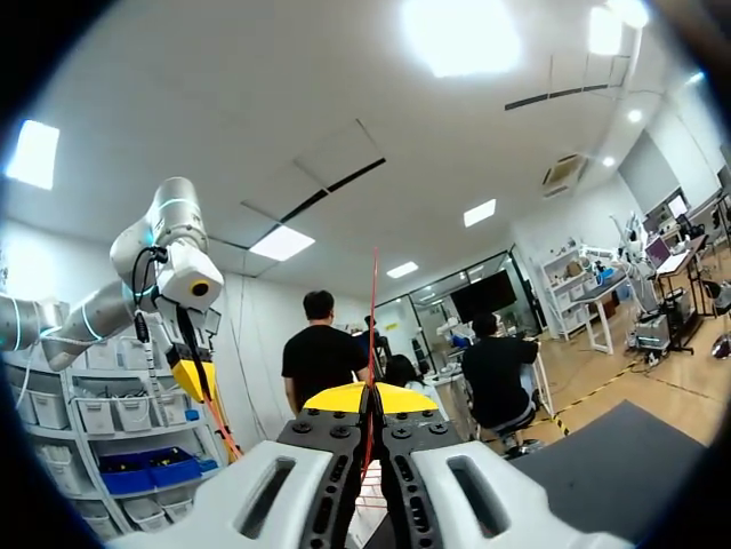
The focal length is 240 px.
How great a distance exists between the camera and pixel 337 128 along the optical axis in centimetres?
146.2

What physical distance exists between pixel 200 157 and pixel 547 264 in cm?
501.9

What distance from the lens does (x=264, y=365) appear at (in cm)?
266.6

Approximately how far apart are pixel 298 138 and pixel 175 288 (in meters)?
1.609

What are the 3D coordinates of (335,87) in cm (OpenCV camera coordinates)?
(-22.2, -118.7, 113.1)

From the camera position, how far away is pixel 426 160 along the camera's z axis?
2.055 meters

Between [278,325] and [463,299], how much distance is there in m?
2.502

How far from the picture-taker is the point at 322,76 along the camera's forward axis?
3.362ft

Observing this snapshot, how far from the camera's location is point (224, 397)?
1906mm

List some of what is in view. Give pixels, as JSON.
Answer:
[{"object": "tape", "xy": [371, 335]}]

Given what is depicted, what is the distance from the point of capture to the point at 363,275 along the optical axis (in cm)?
454.1

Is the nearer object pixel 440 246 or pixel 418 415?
pixel 418 415

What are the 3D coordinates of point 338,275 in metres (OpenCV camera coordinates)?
(-0.565, -0.078, 4.169)

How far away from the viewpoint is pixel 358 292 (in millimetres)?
5479

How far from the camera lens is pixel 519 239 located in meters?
4.087

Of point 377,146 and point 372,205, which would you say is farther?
point 372,205

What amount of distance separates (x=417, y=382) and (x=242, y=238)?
2.180m

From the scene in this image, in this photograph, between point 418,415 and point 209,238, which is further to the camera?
point 209,238
